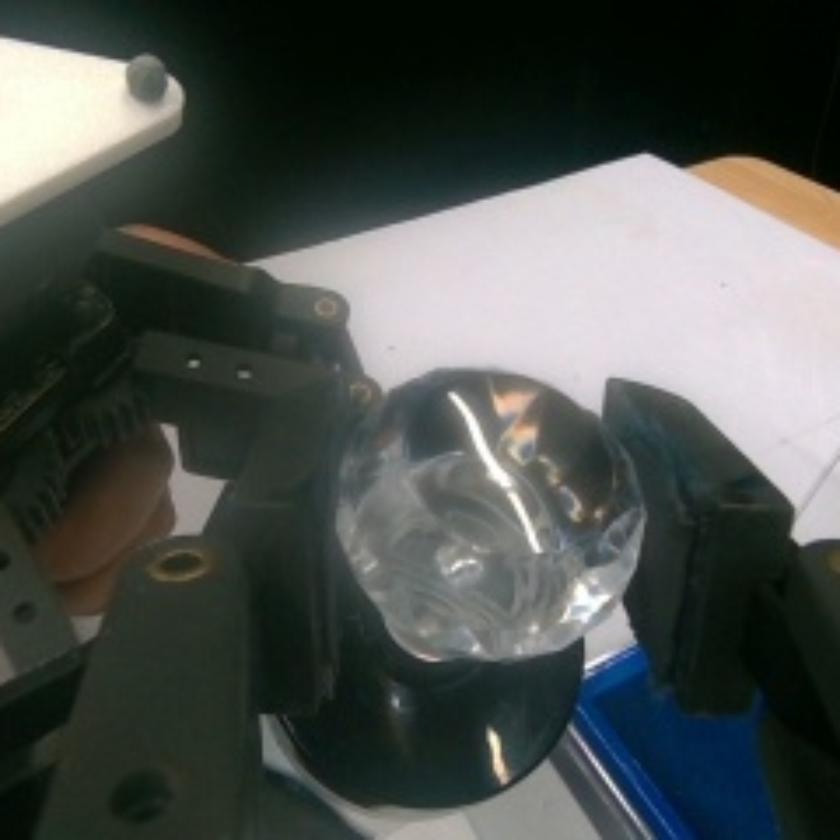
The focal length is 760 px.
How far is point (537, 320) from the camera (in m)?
0.406
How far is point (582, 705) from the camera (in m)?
0.224
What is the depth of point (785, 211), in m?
0.515
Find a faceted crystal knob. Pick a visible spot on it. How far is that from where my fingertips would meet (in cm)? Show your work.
Where the fingertips would meet: at (475, 463), depth ~ 11.2 cm
Faceted crystal knob: at (491, 498), depth ~ 8.9 cm
Forward = object depth - fingertip depth = 8.9 - 11.2 = -2.3 cm
Right of the fingertips ~ 0.0 cm
Down from the fingertips ~ 0.3 cm
Total distance = sqrt(forward**2 + right**2 + down**2) = sqrt((-2.3)**2 + 0.0**2 + 0.3**2) = 2.3 cm
